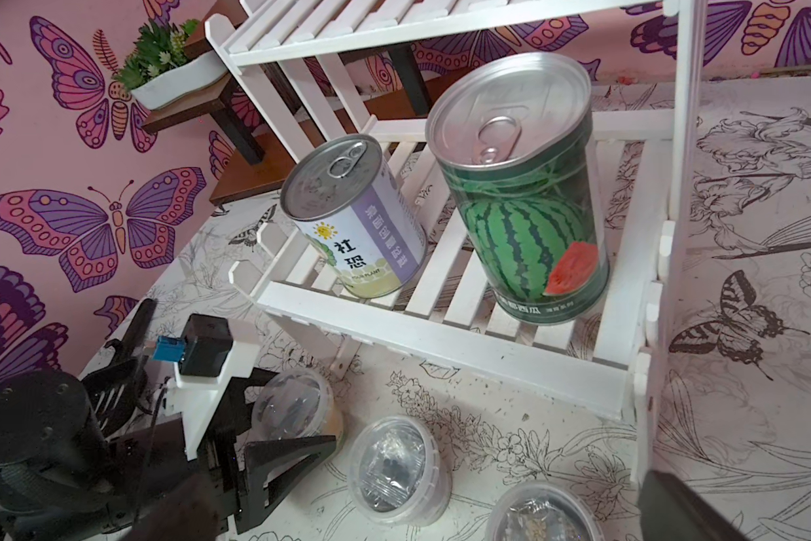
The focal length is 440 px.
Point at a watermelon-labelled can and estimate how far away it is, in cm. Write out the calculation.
Pixel: (512, 119)
Edges: (454, 197), (596, 182)
Span in the image = √((596 - 454)² + (197 - 182)²) = 143 px
Physical span ≈ 6.4 cm
Depth = focal length · physical span / span in the image = 440 · 6.4 / 143 = 19.7 cm
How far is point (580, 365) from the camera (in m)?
0.229
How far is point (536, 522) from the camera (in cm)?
26.7
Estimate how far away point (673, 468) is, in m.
0.308
